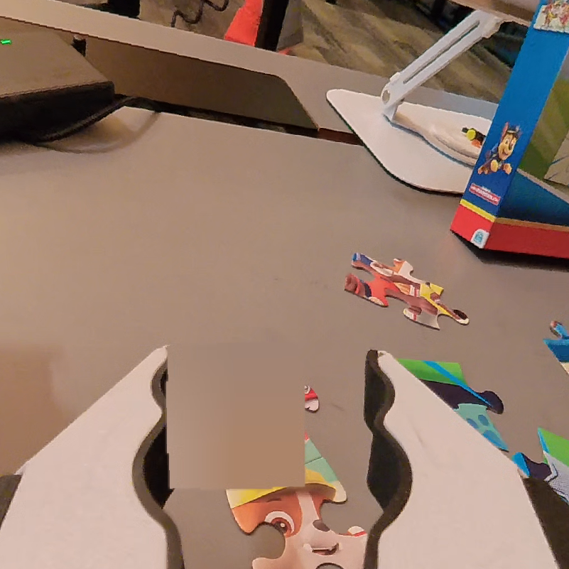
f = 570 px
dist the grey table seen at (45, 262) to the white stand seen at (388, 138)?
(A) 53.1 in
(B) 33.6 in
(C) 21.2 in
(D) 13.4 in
(D) 13.4 in
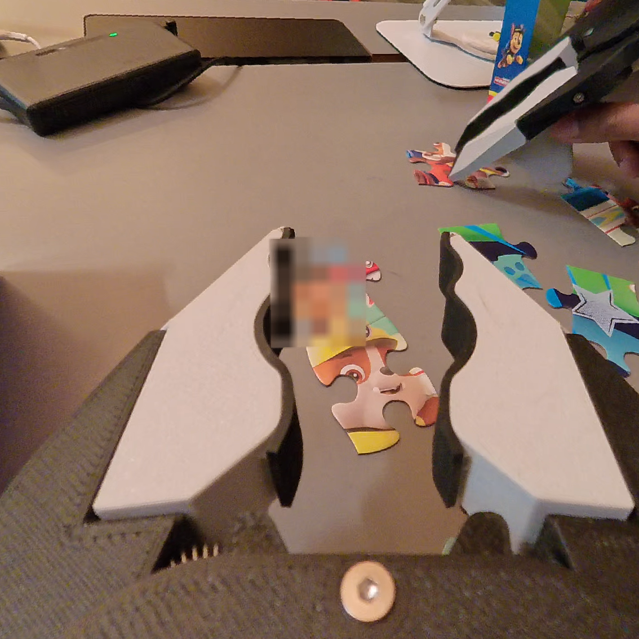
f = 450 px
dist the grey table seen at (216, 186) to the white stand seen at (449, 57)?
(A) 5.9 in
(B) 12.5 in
(B) 12.5 in
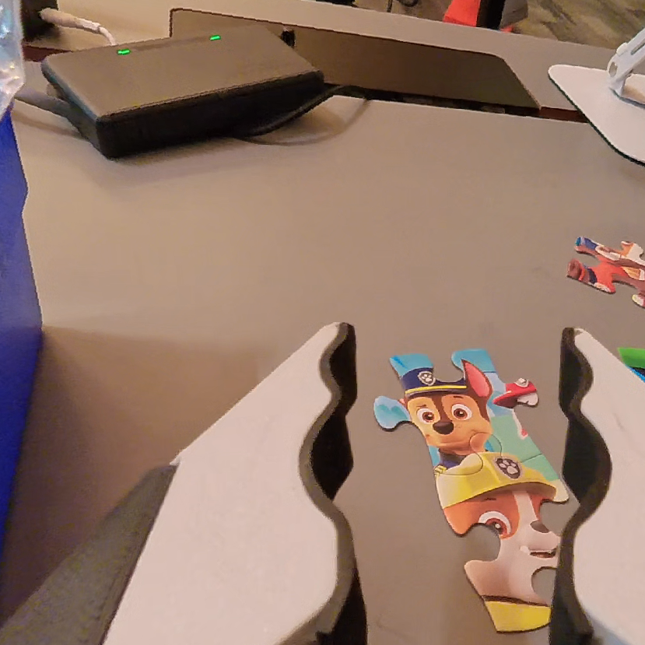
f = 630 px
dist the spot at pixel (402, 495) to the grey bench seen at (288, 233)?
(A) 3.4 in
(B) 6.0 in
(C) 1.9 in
(B) 6.0 in
